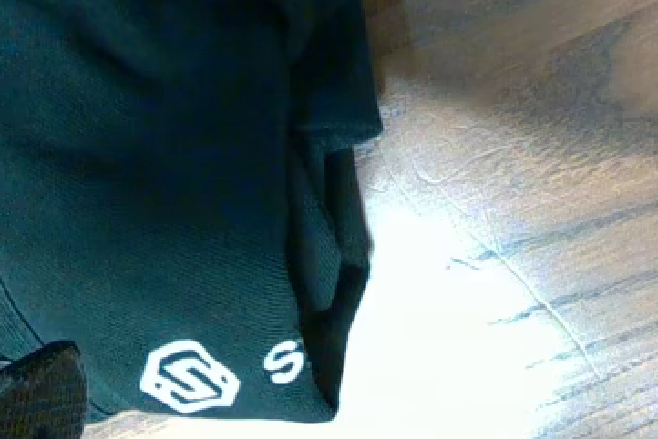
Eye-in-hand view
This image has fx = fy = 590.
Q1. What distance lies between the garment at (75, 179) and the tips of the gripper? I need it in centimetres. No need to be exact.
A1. about 8 cm

